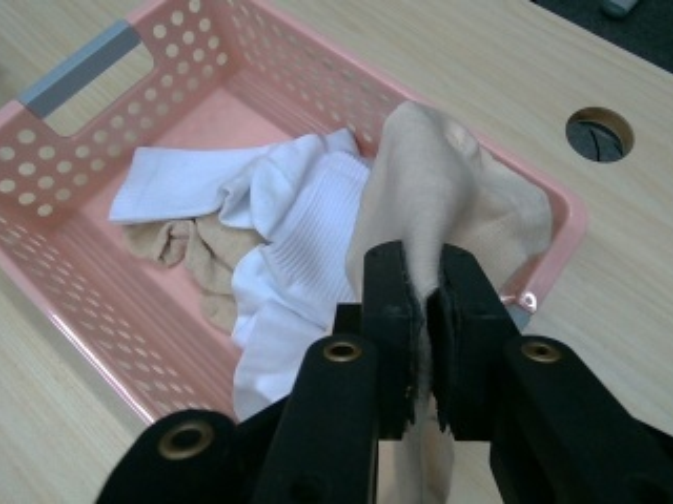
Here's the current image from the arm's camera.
### Find the depth of pixel (520,133).
About 13.0 inches.

### When you look at this photo, can you tell me which of the two, pixel (167,177) or pixel (32,57), is positioned farther away from the camera that took it?
Pixel (32,57).

### In this picture, how far from the camera is pixel (179,299)?
About 12.1 inches.

### How much distance separates the camera from pixel (72,196)?
About 13.0 inches.

### Which is farther away in this picture, pixel (22,150) or pixel (255,127)?
Pixel (255,127).

